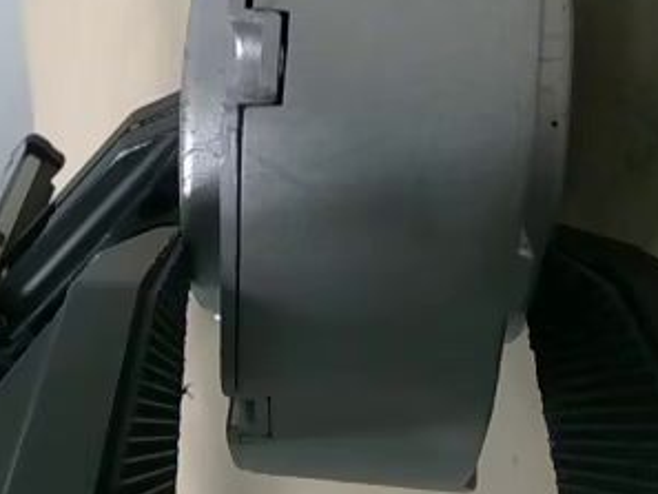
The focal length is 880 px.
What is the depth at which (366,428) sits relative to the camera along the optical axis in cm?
9.8

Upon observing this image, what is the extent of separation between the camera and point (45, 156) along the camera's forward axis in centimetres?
19.1

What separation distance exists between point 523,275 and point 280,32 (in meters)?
0.03

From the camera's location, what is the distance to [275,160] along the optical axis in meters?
0.08

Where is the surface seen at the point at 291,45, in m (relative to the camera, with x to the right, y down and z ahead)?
(-0.003, -0.018, 0.078)

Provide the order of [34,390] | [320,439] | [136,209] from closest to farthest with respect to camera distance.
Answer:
[34,390] → [320,439] → [136,209]

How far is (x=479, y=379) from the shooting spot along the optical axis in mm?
91

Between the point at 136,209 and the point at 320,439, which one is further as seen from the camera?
the point at 136,209

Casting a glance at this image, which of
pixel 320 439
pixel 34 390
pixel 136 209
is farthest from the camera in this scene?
pixel 136 209

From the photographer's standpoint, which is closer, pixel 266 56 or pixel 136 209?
pixel 266 56

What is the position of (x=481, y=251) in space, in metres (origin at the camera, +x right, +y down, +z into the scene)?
(0.014, 0.000, 0.082)

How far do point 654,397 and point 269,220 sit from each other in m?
0.04

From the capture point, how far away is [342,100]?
0.08 metres

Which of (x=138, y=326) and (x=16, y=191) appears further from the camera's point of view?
(x=16, y=191)

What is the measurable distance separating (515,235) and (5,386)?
0.150 ft

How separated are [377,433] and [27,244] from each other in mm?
96

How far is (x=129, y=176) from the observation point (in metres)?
0.15

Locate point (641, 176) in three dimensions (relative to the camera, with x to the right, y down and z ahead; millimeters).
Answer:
(41, -9, 118)

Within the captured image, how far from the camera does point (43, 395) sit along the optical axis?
6.9 cm

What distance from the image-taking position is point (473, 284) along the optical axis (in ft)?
0.28

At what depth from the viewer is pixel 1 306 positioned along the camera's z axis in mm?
164
